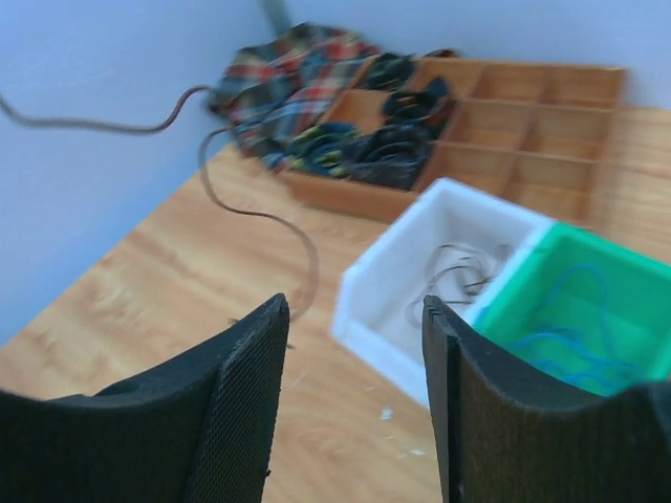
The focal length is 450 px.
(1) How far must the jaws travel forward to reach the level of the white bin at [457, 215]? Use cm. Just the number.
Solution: 23.5
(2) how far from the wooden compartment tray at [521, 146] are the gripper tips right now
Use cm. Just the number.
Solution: 42.1
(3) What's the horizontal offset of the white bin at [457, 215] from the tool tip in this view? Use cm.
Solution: right: 8.8
